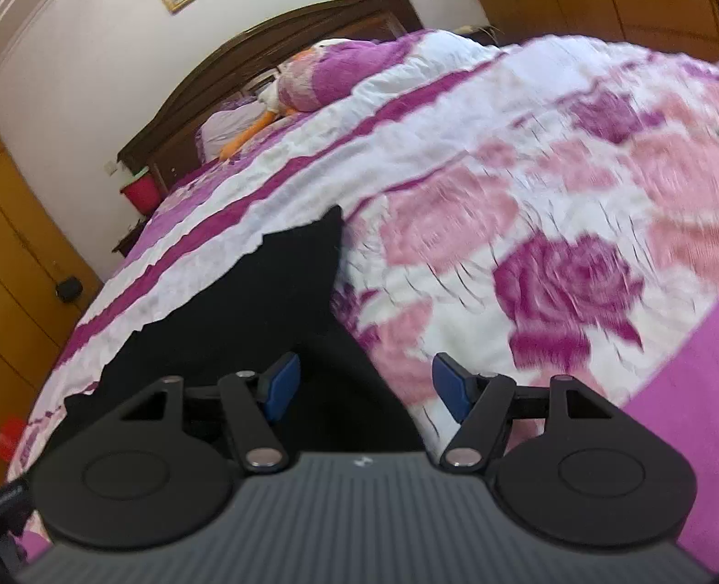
- farther from camera (pixel (153, 252) vs pixel (377, 104)): pixel (153, 252)
- farther from camera (pixel (519, 267) vs pixel (554, 19)): pixel (554, 19)
- farther from camera (pixel (206, 282) vs pixel (568, 331)): pixel (206, 282)
- distance from pixel (164, 94) to pixel (206, 282) (meters): 2.029
